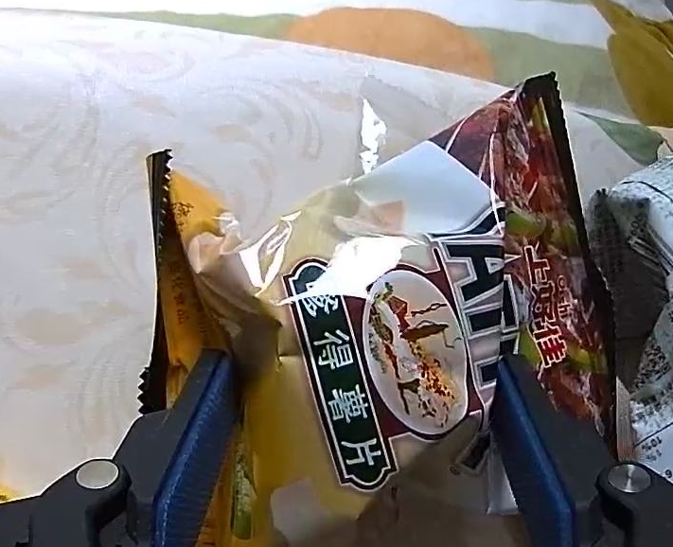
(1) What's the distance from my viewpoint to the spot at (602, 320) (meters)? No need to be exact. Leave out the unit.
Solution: 0.13
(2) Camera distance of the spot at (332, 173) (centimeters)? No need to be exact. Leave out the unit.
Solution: 20
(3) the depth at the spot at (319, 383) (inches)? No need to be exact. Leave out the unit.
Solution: 4
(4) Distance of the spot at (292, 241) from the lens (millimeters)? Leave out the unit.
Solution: 111
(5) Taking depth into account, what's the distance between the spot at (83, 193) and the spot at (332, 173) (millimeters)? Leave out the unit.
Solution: 86
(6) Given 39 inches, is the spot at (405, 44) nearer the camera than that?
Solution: Yes.
